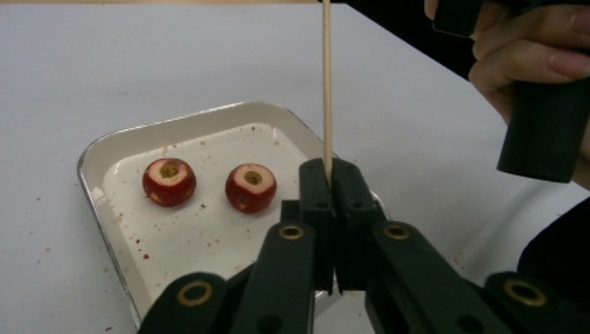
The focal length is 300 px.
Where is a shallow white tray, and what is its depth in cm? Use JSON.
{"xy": [169, 242], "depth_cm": 16.2}
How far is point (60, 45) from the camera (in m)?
0.270
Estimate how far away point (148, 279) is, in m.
0.147
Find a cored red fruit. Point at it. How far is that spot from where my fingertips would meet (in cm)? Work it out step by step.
Where the fingertips would meet: pixel (322, 184), depth ≈ 11.2 cm
Cored red fruit: pixel (169, 181), depth ≈ 16.9 cm
Forward = object depth - fingertip depth = 16.9 - 11.2 = 5.7 cm
Right of the fingertips ≈ -8.1 cm
Down from the fingertips ≈ 0.2 cm
Total distance = sqrt(forward^2 + right^2 + down^2) = sqrt(5.7^2 + (-8.1)^2 + 0.2^2) = 9.9 cm
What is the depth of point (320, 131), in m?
0.269
